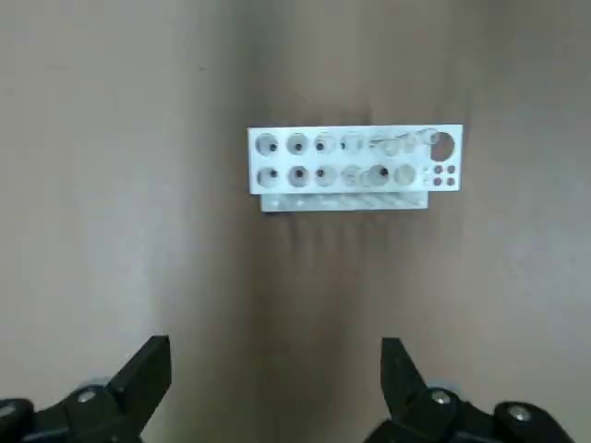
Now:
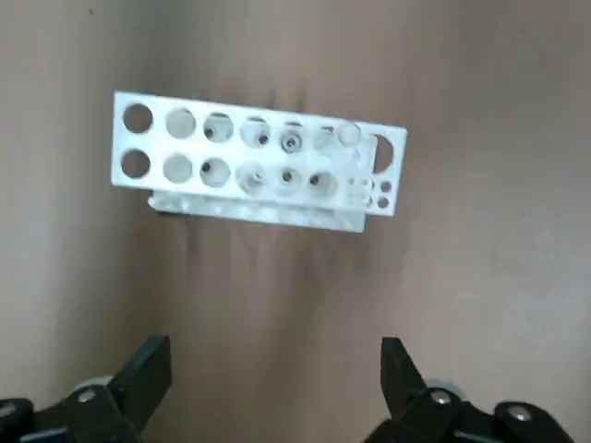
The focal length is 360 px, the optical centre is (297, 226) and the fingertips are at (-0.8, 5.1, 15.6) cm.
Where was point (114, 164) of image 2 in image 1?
[252, 179]
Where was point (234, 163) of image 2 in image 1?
[339, 168]
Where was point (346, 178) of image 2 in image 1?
[421, 167]
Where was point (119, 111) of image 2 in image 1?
[253, 141]
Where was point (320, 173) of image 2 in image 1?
[401, 166]
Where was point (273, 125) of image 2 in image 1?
[366, 136]
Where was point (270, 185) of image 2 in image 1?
[366, 180]
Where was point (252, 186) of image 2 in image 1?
[354, 183]
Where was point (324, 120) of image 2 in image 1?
[402, 127]
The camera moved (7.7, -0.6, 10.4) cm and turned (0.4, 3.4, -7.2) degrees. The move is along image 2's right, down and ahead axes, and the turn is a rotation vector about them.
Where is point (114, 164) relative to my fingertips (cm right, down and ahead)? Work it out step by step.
Match in image 1: (252, 179)
Lens distortion: small
With the camera's turn undone = (252, 179) rotated by (-0.4, -3.4, 7.2) degrees = (236, 174)
Shift in x = 236 − 114 = 122 px
Pixels from centre = 236 − 297 = -61 px
Depth = (focal length × move right − pixels from centre × move ahead) ÷ shift = (360 × 7.7 − (-61) × 10.4) ÷ 122 = (2772 − (-634.4)) ÷ 122 = 3406.4 ÷ 122 = 27.9 cm
Right of the camera = (x − centre x) × depth ÷ focal length = (114 − 297) × 27.9 ÷ 360 = -14.2 cm
Down from the camera = (y − centre y) × depth ÷ focal length = (164 − 226) × 27.9 ÷ 360 = -4.8 cm
From the fingertips = (right, down, depth) − fingertips = (-14.2, -4.8, 27.9) − (-0.8, 5.1, 15.6) = (-13.4, -9.9, 12.3) cm
Between the fingers? no
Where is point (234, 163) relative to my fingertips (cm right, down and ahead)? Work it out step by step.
Match in image 1: (339, 168)
Lens distortion: small
With the camera's turn undone = (339, 168) rotated by (-0.4, -3.4, 7.2) degrees = (324, 175)
Shift in x = 324 − 234 = 90 px
Pixels from centre = 324 − 297 = 27 px
Depth = (focal length × move right − pixels from centre × move ahead) ÷ shift = (360 × 7.7 − 27 × 10.4) ÷ 90 = (2772 − 280.8) ÷ 90 = 2491.2 ÷ 90 = 27.7 cm
Right of the camera = (x − centre x) × depth ÷ focal length = (234 − 297) × 27.7 ÷ 360 = -4.8 cm
Down from the camera = (y − centre y) × depth ÷ focal length = (163 − 226) × 27.7 ÷ 360 = -4.8 cm
From the fingertips = (right, down, depth) − fingertips = (-4.8, -4.8, 27.7) − (-0.8, 5.1, 15.6) = (-4.0, -9.9, 12.1) cm
Between the fingers? no
